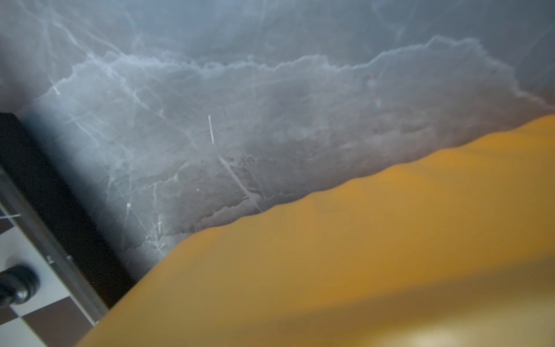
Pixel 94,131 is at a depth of 3.5 in.
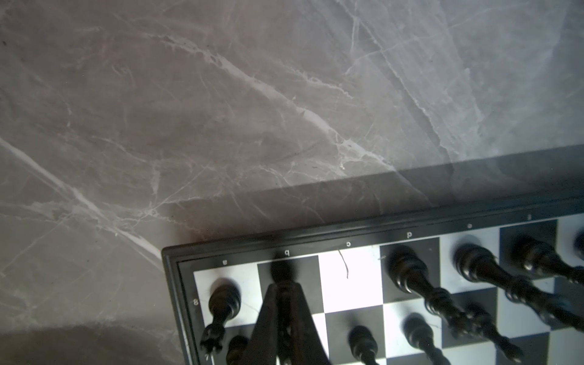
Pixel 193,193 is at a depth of 5.1 in.
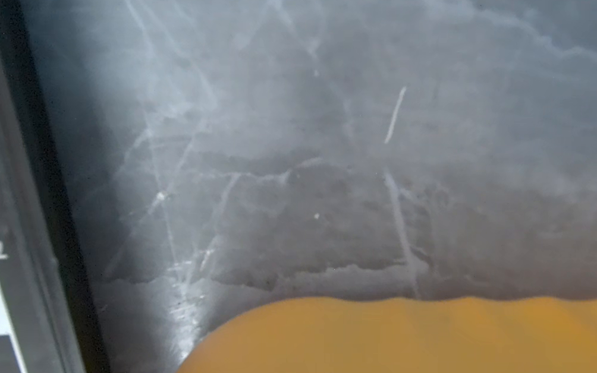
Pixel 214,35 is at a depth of 3.5 in.
